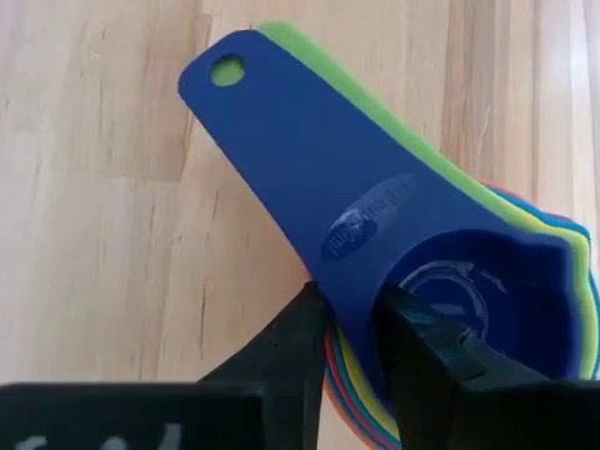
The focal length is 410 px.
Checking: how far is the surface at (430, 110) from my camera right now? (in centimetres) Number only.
18.3
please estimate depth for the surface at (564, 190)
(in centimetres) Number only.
19.3
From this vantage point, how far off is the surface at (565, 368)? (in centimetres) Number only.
9.6
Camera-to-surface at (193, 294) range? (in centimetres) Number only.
15.3
